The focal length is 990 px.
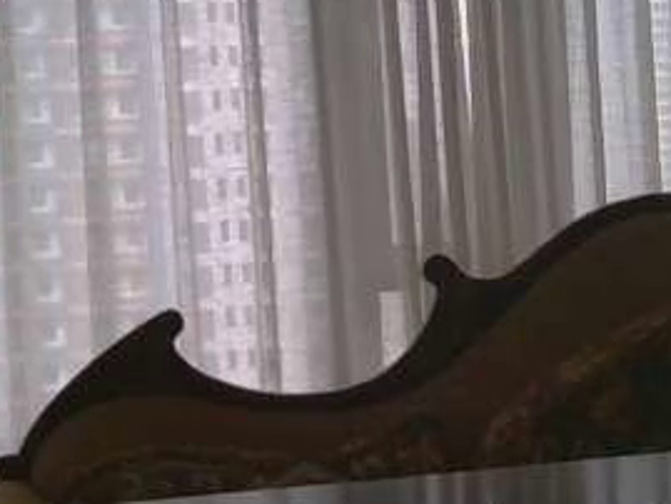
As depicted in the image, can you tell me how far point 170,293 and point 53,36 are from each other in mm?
688

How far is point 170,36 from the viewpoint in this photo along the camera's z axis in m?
2.498

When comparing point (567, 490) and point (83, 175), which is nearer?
point (567, 490)

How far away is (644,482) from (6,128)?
210.7 cm

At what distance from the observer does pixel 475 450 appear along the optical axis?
173.9 cm

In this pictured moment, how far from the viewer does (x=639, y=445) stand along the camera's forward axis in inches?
66.92

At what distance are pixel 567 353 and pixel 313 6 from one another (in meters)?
1.164

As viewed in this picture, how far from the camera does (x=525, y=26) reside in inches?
104.62

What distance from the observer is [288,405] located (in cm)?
189.8

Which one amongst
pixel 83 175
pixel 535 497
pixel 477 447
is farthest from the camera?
pixel 83 175

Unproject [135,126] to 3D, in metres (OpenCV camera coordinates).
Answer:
(-0.494, -0.310, 2.478)

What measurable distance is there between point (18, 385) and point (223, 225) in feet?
2.092

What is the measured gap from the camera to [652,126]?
106.39 inches

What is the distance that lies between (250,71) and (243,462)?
1156mm

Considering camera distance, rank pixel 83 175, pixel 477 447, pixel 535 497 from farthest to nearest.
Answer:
pixel 83 175 → pixel 477 447 → pixel 535 497

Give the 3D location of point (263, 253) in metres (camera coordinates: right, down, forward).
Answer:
(-0.182, 0.005, 2.509)

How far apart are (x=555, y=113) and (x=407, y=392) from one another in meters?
1.069

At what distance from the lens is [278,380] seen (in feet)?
8.226

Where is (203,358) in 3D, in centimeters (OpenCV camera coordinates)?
(-33.2, 26.8, 247.5)

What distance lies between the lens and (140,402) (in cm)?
186.4

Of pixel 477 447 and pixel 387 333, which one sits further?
pixel 387 333

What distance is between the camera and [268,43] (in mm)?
2532

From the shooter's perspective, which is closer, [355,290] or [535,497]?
[535,497]
